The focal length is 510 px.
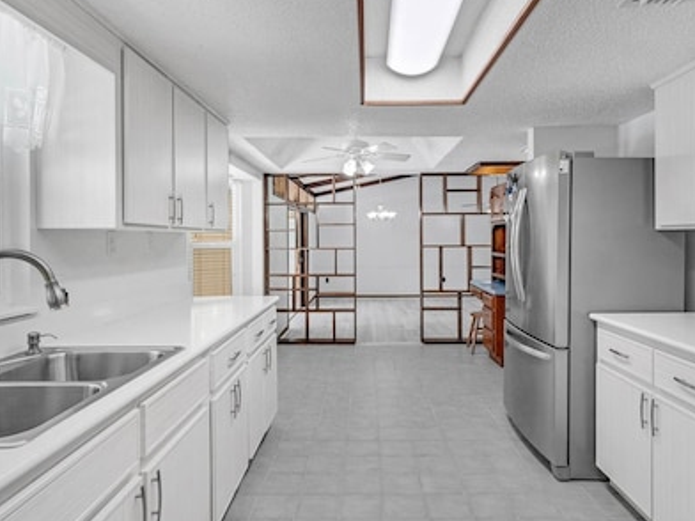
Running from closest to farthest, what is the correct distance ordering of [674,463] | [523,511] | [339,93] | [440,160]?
[674,463]
[523,511]
[339,93]
[440,160]

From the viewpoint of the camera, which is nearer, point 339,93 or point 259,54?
point 259,54

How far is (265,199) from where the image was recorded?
23.2 ft

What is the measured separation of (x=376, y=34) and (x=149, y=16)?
1.27 meters

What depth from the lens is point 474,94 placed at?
3.08 metres

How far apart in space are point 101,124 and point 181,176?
779 mm

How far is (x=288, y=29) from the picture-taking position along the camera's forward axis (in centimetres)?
219

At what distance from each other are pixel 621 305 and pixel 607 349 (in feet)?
1.08

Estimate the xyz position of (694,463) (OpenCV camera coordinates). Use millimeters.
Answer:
(1350, 786, 1991)

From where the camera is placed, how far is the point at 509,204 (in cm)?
360

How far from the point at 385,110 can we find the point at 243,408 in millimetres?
2127

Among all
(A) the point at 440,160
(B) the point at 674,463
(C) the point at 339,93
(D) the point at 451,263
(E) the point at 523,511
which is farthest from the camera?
(D) the point at 451,263

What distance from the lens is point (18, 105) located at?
5.86 ft

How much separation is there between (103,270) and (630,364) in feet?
8.77

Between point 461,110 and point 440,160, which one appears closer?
point 461,110

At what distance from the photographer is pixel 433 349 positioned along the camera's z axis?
6.37m

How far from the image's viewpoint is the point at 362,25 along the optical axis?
216 cm

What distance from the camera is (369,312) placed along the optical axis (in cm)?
963

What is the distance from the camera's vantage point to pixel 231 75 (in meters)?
2.81

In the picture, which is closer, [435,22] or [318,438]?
[435,22]

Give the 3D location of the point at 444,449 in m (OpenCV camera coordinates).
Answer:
(0.63, 1.22, 3.37)

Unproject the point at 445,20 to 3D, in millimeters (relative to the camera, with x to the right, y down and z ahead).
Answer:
(444, -1083, 2246)

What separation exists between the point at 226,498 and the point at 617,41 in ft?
9.15
